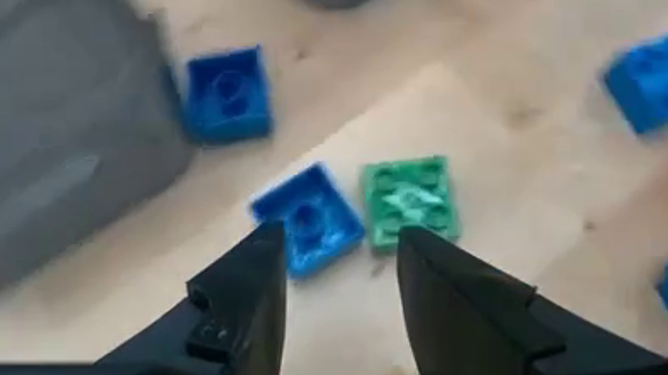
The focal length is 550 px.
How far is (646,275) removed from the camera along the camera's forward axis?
22.1 centimetres

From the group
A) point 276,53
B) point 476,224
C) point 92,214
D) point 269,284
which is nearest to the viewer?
point 269,284

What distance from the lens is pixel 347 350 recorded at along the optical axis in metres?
0.21

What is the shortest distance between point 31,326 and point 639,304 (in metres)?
0.23

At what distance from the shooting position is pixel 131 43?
0.821ft

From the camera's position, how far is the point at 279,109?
24.1 cm

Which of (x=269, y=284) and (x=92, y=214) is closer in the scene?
(x=269, y=284)

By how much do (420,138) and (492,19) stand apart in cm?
6.9

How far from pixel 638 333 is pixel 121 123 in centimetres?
19.8

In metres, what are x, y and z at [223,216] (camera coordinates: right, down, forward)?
(-0.046, 0.012, 0.226)

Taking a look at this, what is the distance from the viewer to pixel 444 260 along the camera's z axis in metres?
0.09

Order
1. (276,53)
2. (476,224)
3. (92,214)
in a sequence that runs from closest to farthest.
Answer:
(92,214), (476,224), (276,53)

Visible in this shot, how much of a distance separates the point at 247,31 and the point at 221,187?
0.254ft

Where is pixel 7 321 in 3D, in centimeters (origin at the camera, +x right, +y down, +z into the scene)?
(-13.1, 5.4, 21.2)

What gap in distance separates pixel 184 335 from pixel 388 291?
0.526ft

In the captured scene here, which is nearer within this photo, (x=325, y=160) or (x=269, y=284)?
(x=269, y=284)

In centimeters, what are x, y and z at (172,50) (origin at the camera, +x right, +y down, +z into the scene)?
(-7.6, -6.5, 25.0)

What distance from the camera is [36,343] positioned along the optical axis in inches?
8.26

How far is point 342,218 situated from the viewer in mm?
212

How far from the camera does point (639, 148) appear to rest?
23.7cm

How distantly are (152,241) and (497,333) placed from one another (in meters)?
0.18

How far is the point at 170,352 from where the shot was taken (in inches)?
2.38
